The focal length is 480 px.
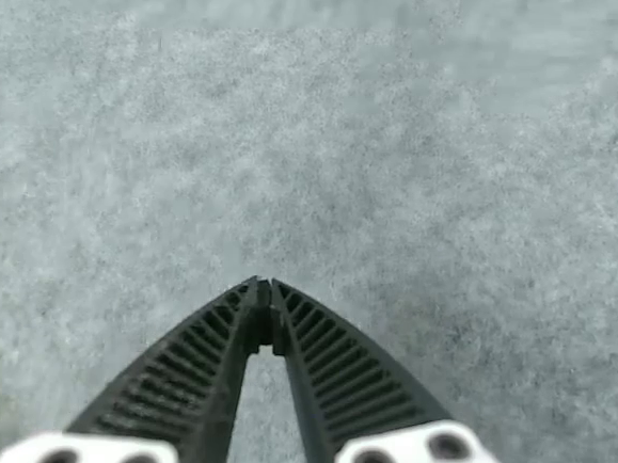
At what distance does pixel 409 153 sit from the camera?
185 mm

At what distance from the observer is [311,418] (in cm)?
9.1

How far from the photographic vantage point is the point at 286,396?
16.4 cm

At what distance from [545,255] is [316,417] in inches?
4.86

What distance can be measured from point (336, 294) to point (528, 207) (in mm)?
78

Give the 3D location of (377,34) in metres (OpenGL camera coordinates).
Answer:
(0.028, 0.080, -0.198)

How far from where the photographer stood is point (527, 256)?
175mm

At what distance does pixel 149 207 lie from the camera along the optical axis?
0.18 meters

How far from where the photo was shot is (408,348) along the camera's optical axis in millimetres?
167

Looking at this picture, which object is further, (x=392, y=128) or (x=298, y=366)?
(x=392, y=128)

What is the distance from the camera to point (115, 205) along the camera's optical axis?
7.11 inches

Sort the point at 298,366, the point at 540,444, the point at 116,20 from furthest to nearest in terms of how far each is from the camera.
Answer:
the point at 116,20
the point at 540,444
the point at 298,366

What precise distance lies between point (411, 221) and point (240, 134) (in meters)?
0.07

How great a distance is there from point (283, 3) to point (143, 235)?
0.11 metres

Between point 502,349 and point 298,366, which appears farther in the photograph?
point 502,349

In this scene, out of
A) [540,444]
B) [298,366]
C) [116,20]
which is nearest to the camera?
[298,366]

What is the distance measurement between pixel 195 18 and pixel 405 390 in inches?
6.80

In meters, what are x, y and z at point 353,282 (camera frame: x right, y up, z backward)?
(0.016, -0.018, -0.173)

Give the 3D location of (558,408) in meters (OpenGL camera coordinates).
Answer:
(0.082, -0.058, -0.162)

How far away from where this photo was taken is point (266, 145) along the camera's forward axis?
0.19 meters

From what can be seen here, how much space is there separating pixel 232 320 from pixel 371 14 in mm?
146

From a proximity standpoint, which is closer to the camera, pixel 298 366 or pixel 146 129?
pixel 298 366

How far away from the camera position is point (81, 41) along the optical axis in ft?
0.65
